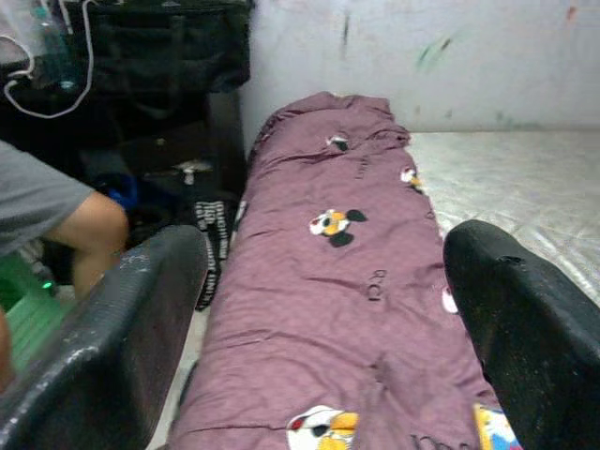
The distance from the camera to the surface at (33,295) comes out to 89 centimetres.
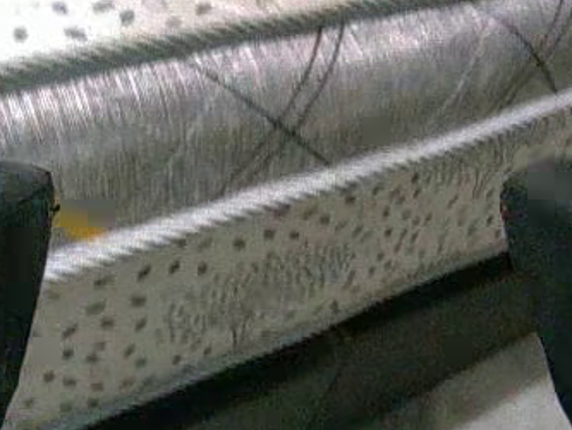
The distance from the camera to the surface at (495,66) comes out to 32 centimetres.
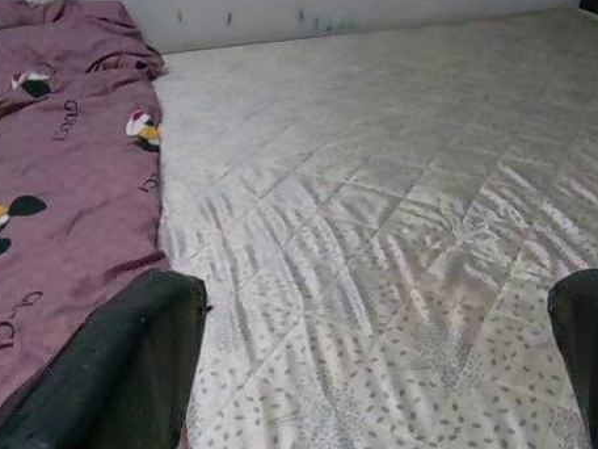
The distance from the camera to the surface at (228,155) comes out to 92 centimetres.
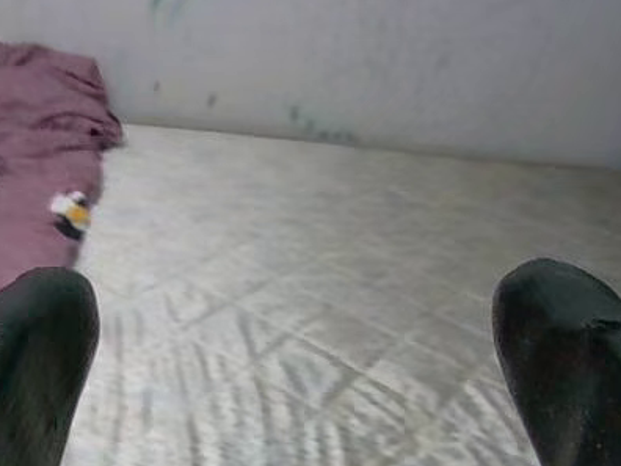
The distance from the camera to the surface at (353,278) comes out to 91 centimetres.
